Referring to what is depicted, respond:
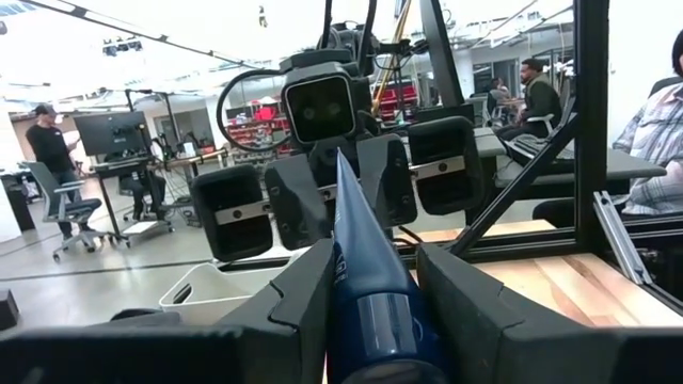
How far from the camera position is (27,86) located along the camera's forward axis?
4115mm

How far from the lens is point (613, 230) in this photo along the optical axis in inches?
21.03

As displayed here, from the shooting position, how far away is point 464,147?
228mm

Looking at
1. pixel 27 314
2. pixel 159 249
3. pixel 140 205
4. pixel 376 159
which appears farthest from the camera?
pixel 140 205

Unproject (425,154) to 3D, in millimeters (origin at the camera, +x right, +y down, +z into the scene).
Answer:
(55, -28, 235)

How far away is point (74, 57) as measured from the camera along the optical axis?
4225mm

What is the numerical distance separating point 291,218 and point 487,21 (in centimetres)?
469.0

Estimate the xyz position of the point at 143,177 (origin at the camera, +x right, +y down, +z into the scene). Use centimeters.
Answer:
(-240.1, -21.3, 410.2)

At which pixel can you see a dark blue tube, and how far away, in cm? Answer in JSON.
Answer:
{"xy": [368, 304], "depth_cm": 8.3}

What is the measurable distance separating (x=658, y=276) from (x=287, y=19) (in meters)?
4.682

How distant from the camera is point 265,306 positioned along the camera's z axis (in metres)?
0.066

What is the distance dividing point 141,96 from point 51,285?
2.440 metres

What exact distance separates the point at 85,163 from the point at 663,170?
5.018 m

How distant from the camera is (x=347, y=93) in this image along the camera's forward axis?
0.232 m

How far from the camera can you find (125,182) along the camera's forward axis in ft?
13.360

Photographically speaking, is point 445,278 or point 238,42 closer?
point 445,278

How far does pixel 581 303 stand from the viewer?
454 mm

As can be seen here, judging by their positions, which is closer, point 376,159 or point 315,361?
point 315,361
